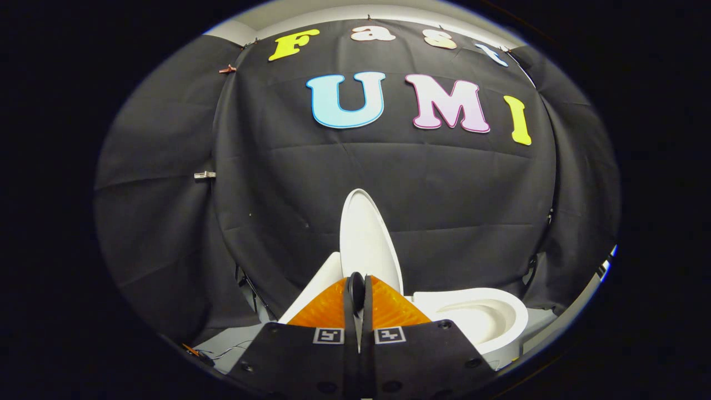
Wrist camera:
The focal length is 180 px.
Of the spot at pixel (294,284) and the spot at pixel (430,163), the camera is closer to the spot at pixel (430,163).
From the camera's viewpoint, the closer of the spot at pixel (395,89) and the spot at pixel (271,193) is the spot at pixel (395,89).
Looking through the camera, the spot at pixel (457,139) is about 635 millimeters away.
